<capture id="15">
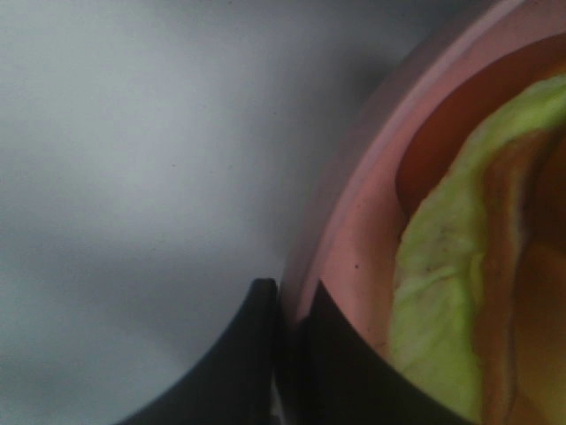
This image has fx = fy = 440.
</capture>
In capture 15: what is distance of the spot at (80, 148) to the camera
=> 7.0 inches
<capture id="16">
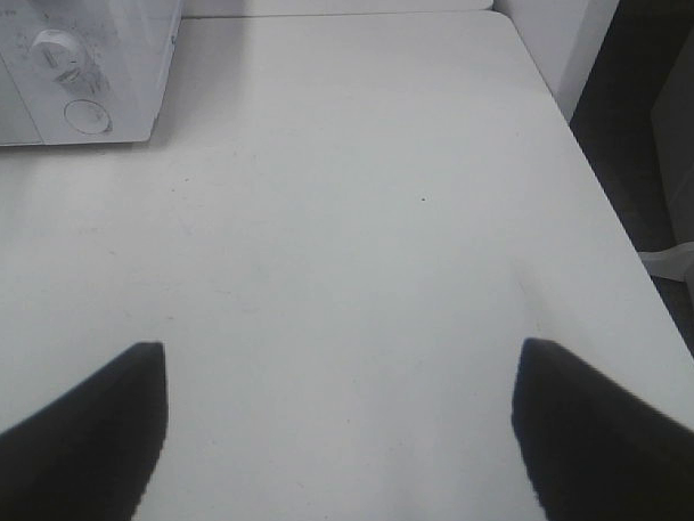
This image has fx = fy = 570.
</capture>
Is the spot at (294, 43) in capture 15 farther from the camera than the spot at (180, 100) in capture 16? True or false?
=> false
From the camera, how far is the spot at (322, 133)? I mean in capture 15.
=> 9.1 inches
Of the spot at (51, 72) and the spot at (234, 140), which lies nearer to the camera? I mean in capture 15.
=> the spot at (51, 72)
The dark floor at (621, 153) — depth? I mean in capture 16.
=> 66.9 inches
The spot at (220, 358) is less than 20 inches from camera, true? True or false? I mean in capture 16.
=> true
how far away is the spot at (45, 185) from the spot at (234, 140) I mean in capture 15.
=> 3.2 inches
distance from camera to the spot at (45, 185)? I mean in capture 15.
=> 6.9 inches
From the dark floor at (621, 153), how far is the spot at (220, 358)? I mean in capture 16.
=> 64.4 inches
